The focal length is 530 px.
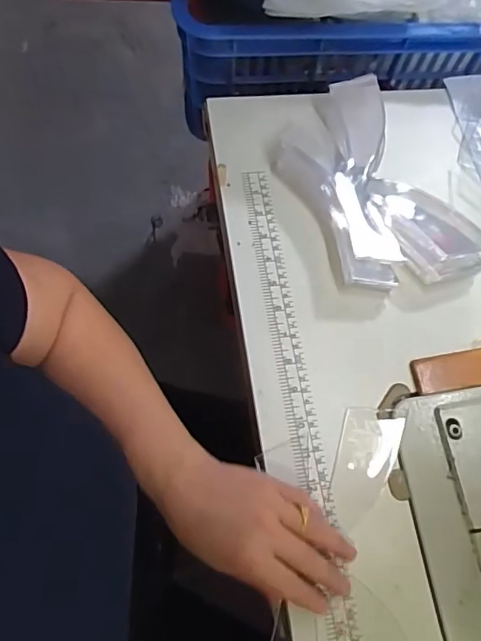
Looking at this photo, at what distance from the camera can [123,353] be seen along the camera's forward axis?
1.414 feet

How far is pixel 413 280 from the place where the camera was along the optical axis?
0.50 meters

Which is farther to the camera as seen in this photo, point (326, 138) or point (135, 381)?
point (326, 138)

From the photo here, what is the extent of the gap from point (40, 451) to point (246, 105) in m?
0.44

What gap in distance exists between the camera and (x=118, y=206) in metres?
1.37

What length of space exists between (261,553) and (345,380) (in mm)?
168

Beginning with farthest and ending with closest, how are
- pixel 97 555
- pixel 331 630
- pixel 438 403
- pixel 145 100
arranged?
pixel 145 100 → pixel 438 403 → pixel 331 630 → pixel 97 555

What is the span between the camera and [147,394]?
0.42 m

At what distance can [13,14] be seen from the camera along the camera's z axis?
1.59 metres

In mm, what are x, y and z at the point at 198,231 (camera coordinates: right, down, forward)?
(-93, -198, 1174)

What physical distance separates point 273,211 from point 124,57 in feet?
4.30

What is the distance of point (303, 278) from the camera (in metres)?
0.50

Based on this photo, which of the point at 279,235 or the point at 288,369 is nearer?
the point at 288,369

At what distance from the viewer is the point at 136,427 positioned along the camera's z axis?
403mm

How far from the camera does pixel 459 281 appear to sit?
0.51 meters

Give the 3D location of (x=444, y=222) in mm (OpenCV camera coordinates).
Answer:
(193, -93, 495)

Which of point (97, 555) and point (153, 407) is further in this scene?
point (153, 407)

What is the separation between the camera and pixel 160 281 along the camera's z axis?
127.5 cm

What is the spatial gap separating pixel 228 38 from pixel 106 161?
36.01 inches

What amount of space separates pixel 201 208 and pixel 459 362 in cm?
78.2

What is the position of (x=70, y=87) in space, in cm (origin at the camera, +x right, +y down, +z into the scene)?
(-51.5, -70.6, 159.9)

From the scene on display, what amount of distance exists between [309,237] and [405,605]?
0.33m

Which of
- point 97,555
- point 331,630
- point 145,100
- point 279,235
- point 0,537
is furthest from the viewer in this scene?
point 145,100
